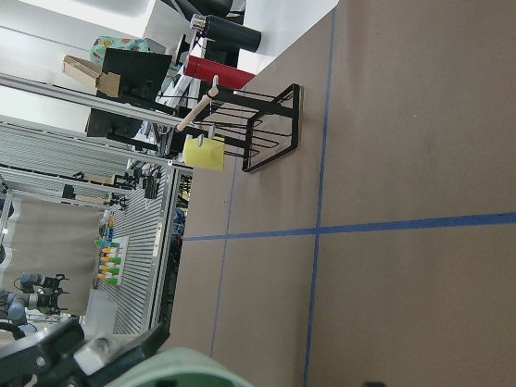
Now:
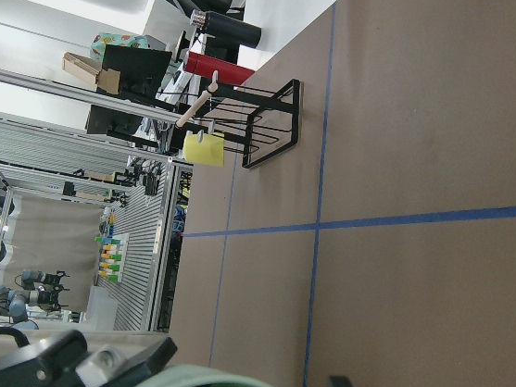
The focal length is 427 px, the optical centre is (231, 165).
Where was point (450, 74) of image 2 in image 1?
[449, 80]
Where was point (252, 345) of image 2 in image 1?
[252, 350]
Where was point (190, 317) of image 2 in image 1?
[190, 320]
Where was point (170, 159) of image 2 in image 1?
[170, 162]
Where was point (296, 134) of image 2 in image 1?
[296, 139]
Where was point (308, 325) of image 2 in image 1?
[308, 330]
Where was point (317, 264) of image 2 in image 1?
[317, 268]
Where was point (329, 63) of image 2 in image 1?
[329, 68]
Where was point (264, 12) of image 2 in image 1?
[264, 16]
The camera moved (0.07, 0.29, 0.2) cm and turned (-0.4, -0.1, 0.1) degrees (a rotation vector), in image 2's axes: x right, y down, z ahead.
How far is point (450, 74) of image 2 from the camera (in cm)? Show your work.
In image 1: (449, 80)
Lens distortion: small
Without the rotation = (449, 80) rotated by (0.4, 0.1, -0.1) degrees = (450, 76)
Disparity in y = 76 - 74 = 2 px, too small to triangulate
Estimated depth ≈ 48.0 cm
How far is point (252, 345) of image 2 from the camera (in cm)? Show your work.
In image 1: (252, 350)
Lens distortion: small
Without the rotation = (252, 350) rotated by (0.4, 0.1, -0.1) degrees = (253, 346)
Disparity in x = 253 - 252 = 1 px, too small to triangulate
Estimated depth ≈ 80.3 cm
